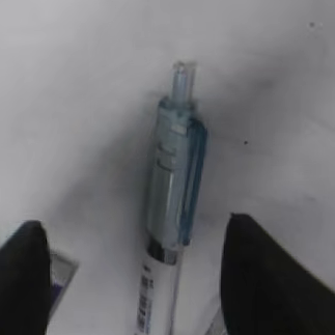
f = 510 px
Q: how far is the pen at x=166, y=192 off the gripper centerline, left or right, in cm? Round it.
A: 1 centimeter right
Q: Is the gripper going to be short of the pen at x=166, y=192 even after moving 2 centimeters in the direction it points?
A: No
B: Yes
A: B: Yes
